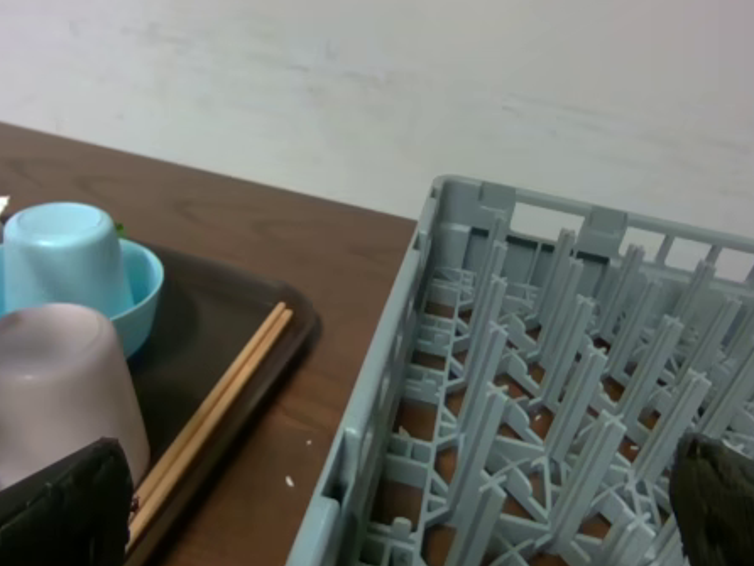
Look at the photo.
(1) If the wrist turned the camera toward the white cup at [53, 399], would it be turning right or left?
Solution: left
(2) For the white cup to switch to the other side of the gripper, must it move right or left in the camera's view?
Solution: right
(3) Which border of the frame, left or right, lies furthest from the black tray at [218, 301]?
Solution: right
